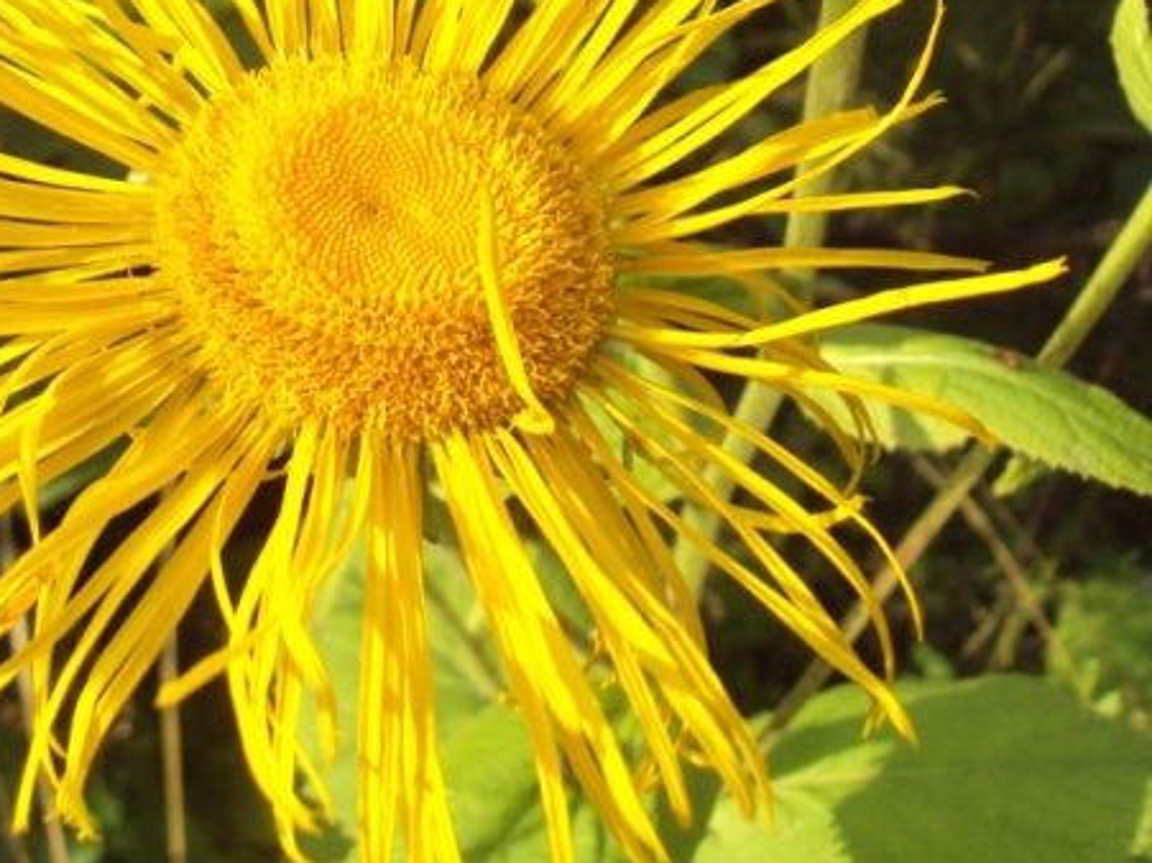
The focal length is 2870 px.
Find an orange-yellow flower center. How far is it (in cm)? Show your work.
Pixel: (381, 251)
Edges: (157, 185), (611, 307)
Size in pixels = √((611 − 157)² + (307 − 185)²) = 470 px
Physical size ≈ 4.3 cm
Distance = focal length × physical size ÷ size in pixels = 2870 × 4.3 ÷ 470 = 26.3 cm
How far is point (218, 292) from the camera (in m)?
0.26
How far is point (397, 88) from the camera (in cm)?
27.8
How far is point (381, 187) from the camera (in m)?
0.27
